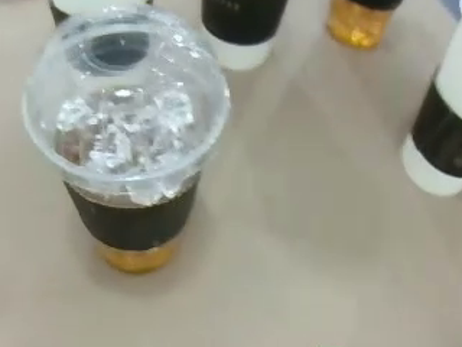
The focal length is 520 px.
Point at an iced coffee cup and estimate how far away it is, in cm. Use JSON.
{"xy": [126, 101], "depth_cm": 20.5}
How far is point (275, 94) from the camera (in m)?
0.43
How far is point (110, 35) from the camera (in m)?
0.21
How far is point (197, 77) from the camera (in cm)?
22.2
